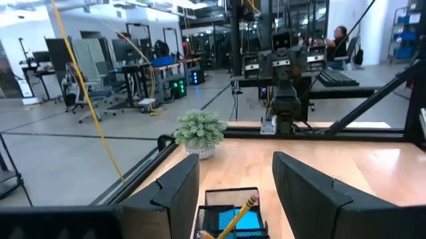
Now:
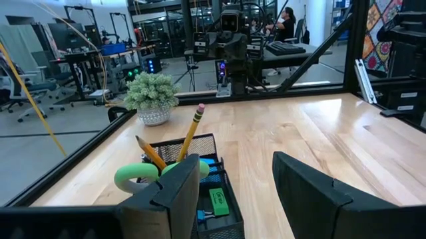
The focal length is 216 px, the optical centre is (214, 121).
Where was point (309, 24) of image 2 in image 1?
[364, 41]
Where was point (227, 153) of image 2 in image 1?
[271, 206]
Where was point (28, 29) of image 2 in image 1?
[95, 42]
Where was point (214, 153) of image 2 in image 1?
[257, 207]
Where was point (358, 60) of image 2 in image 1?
[424, 110]
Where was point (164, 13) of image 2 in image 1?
[212, 27]
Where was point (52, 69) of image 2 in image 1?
[110, 77]
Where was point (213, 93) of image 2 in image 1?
[258, 127]
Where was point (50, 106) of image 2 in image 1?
[104, 111]
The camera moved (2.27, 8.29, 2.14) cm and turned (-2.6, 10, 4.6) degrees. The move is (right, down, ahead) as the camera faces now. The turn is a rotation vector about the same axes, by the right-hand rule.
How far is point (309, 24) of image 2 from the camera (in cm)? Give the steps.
Same point in image 1: (364, 41)
Lens distortion: small
With the camera's turn undone = (364, 41) rotated by (2.6, -10, -4.6) degrees = (309, 28)
Parallax in y = 28 − 24 = 4 px, too small to triangulate
Estimated depth ≈ 467.9 cm
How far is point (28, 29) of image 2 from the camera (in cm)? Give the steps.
Same point in image 1: (95, 42)
Lens distortion: small
With the camera's turn undone = (95, 42) rotated by (2.6, -10, -4.6) degrees = (29, 33)
Parallax in y = 33 − 29 = 4 px, too small to triangulate
Estimated depth ≈ 441.2 cm
